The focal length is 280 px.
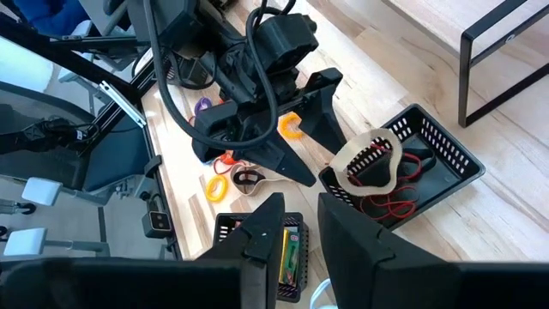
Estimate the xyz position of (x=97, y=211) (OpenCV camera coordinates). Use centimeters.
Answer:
(-146.3, 45.8, 227.5)

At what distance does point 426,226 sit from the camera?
1.133 ft

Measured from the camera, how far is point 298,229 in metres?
0.381

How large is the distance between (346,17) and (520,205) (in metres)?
0.396

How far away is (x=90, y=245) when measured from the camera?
1287 millimetres

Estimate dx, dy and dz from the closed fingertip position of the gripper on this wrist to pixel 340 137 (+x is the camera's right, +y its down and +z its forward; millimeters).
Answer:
(55, -37, 173)

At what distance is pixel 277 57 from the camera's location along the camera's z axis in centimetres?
23.5

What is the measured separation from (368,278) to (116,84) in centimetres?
85.9

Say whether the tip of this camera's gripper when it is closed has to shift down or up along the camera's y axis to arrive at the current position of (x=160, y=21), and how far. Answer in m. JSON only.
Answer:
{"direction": "up", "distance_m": 0.127}

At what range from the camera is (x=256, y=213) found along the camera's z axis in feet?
0.278

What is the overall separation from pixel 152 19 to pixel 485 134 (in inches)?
15.26

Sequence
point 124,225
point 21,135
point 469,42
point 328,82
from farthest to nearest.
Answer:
1. point 124,225
2. point 21,135
3. point 328,82
4. point 469,42

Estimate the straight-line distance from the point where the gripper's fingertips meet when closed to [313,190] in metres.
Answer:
0.335

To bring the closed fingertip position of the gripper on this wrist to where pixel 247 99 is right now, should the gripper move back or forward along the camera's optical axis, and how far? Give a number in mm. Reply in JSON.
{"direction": "forward", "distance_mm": 147}

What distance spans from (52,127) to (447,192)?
948 millimetres

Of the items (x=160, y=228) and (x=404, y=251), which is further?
(x=160, y=228)

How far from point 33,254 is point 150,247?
89.4 centimetres

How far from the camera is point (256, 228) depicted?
7.4cm

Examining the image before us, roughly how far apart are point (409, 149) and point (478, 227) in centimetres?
11.9

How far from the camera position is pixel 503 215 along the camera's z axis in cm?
31.0

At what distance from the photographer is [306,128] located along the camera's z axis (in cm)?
31.3

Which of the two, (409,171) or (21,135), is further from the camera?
(21,135)

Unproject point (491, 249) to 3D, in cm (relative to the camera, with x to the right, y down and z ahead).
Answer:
(24.1, 10.4, 30.6)

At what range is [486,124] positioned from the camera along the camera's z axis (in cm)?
34.5

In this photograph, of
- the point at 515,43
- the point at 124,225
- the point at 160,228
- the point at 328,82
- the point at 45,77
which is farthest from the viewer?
the point at 45,77

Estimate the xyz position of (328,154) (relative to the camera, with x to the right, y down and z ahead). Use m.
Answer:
(0.085, -0.002, 0.445)
